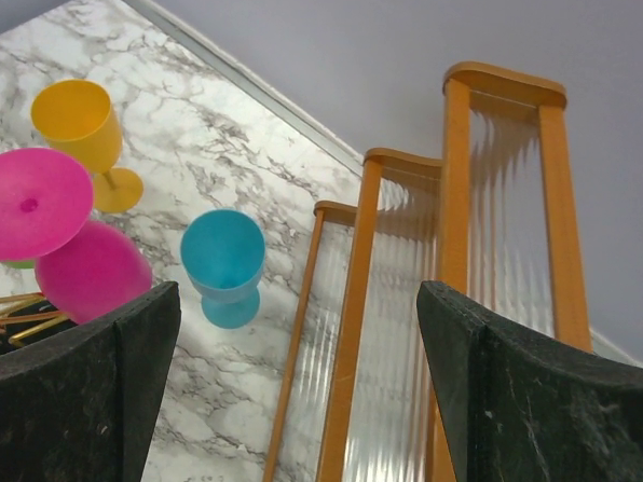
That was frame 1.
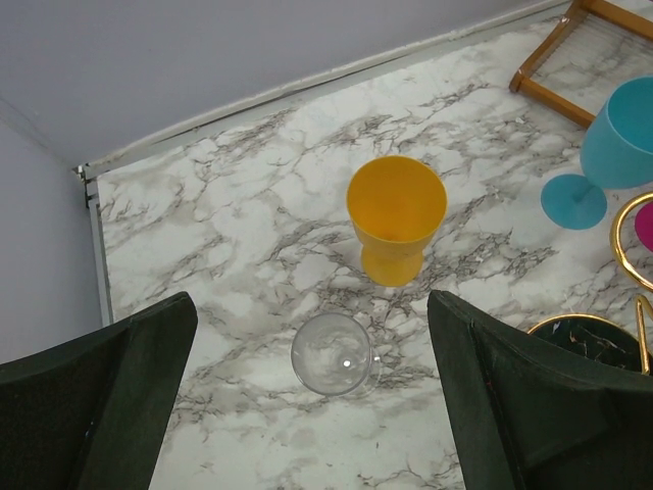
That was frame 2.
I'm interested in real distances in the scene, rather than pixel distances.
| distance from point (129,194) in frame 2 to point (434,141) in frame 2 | 43 cm |
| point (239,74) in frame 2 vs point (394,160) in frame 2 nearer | point (394,160) in frame 2 |
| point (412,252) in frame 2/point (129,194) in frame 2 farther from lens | point (129,194) in frame 2 |
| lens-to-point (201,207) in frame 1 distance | 60 cm |
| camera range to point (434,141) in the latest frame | 54 cm |
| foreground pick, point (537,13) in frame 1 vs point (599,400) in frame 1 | point (599,400) in frame 1 |
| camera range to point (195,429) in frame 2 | 46 cm |
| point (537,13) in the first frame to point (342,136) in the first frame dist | 35 cm |
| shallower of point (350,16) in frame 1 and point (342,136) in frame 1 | point (350,16) in frame 1 |
